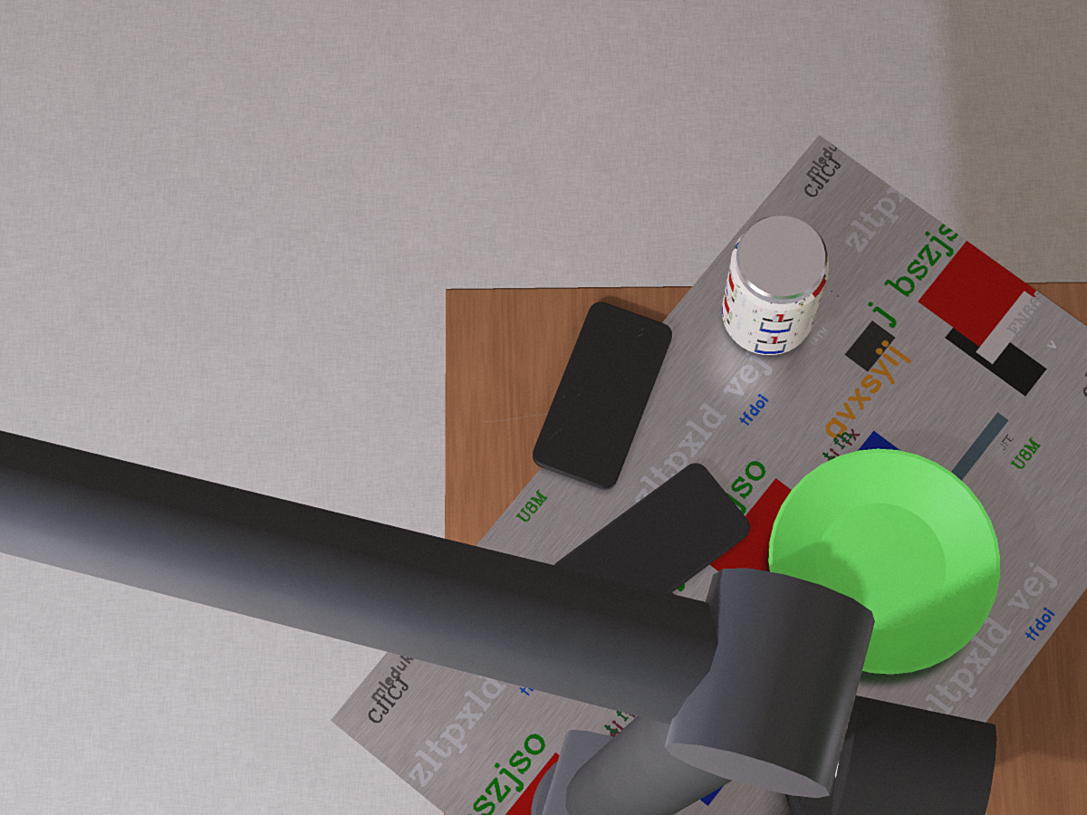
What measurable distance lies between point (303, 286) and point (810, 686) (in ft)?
5.54

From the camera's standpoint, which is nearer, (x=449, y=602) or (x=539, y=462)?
(x=449, y=602)

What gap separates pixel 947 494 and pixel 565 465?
0.31 m

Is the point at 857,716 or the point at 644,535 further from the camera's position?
the point at 644,535

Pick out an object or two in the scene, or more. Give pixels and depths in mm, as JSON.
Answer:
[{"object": "phone", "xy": [665, 534], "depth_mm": 1896}]

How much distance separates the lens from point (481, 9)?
9.311 ft

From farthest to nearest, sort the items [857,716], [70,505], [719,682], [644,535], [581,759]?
[644,535], [581,759], [857,716], [70,505], [719,682]

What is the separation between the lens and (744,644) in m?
1.13

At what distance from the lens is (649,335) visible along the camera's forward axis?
1.95m

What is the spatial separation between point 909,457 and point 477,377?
14.24 inches

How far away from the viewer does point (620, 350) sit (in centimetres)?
194.3

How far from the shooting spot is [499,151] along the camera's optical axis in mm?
2782

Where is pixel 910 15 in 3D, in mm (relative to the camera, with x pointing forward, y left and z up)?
(2832, -445, 475)

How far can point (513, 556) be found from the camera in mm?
1183

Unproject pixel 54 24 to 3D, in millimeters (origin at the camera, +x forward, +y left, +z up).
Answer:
(2836, 593, 465)

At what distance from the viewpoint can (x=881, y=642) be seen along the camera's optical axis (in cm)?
186.7

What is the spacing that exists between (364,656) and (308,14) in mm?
796

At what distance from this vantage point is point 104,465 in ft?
4.03
